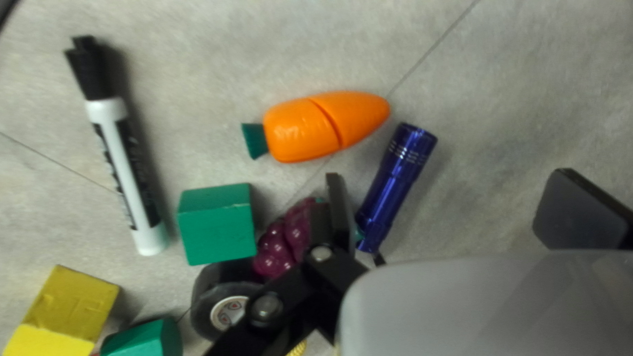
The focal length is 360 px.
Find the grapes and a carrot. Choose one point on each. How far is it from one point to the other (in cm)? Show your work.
Grapes: at (284, 241), depth: about 20.9 cm
Carrot: at (303, 132), depth: about 17.6 cm
Difference in the image plane: about 6.1 cm
Depth difference = 20.9 - 17.6 = 3.3 cm
Straight-line distance = sqrt(difference in the image plane^2 + depth difference^2) = sqrt(6.1^2 + 3.3^2) = 6.9 cm
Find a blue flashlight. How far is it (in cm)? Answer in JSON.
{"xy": [399, 178], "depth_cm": 21.1}
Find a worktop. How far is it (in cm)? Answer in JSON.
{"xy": [501, 78], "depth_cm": 21.7}
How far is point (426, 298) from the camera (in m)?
0.073
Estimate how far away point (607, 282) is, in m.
0.075
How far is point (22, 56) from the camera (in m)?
0.163
